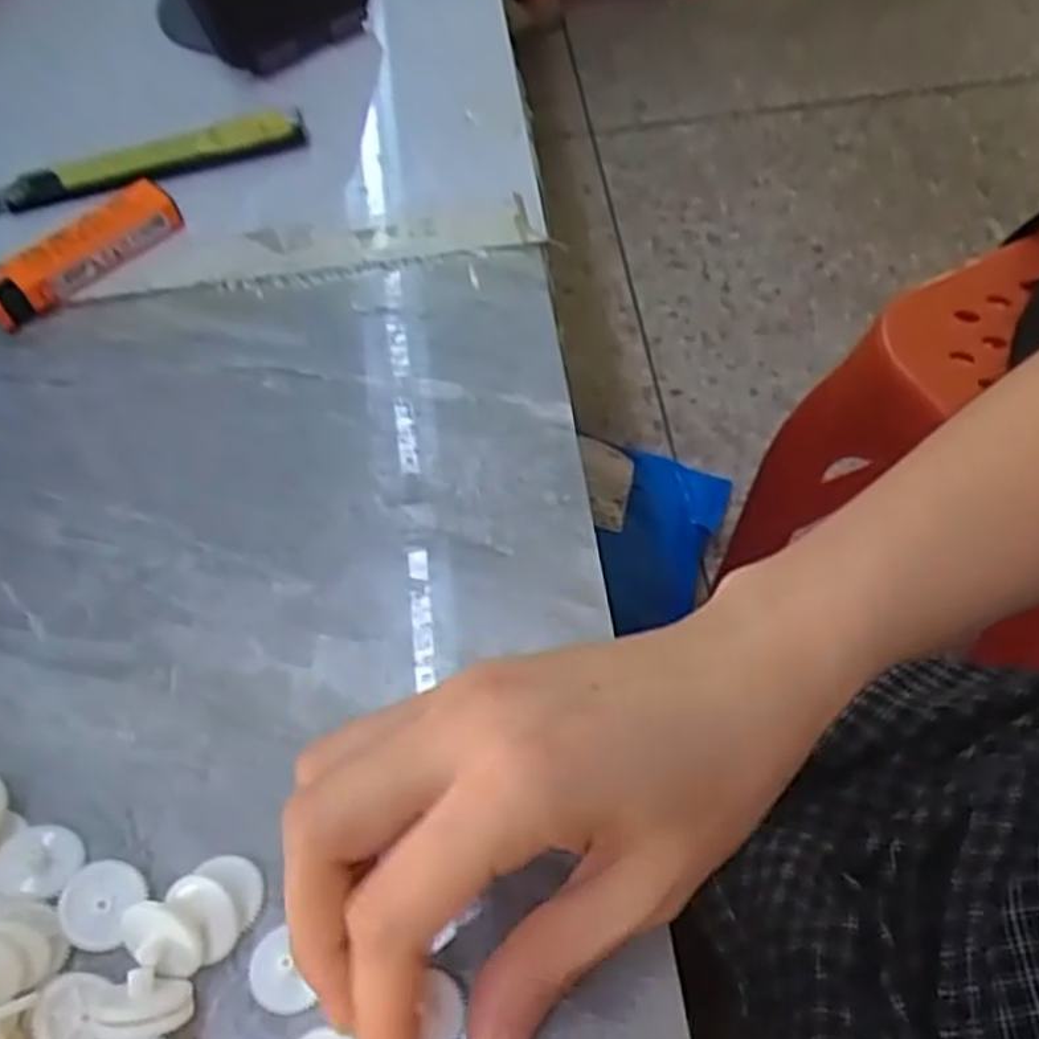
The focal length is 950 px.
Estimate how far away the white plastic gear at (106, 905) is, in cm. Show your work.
Endpoints: (102, 860), (102, 953)
True size ≈ 2.4 cm
Apparent size = 953 - 860 = 93 px
Distance = focal length * true size / apparent size = 950 * 2.4 / 93 = 24.5 cm
